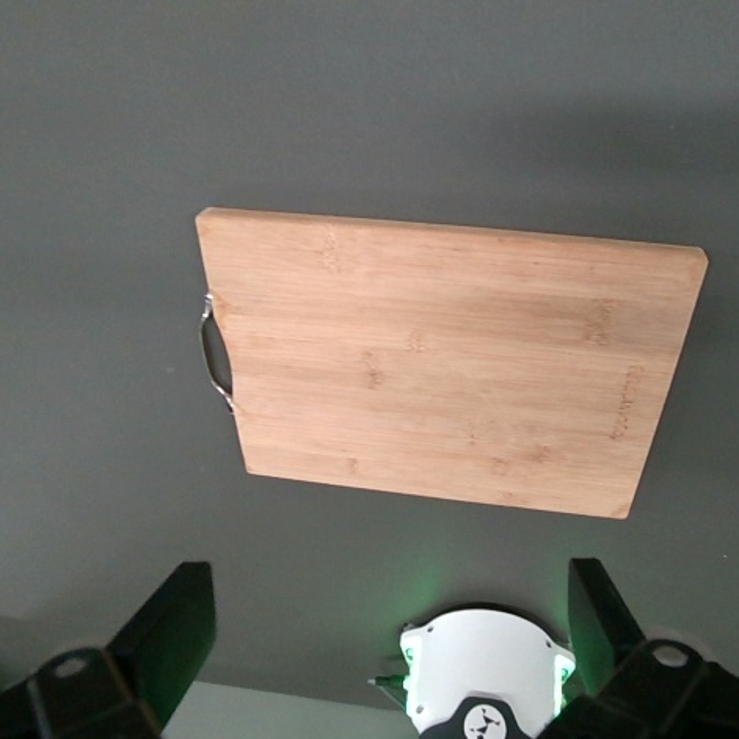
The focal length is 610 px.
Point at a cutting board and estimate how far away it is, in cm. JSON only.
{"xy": [487, 366], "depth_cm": 43.6}
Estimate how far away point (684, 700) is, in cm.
9.3
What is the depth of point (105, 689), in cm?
9.7
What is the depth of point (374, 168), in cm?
38.1
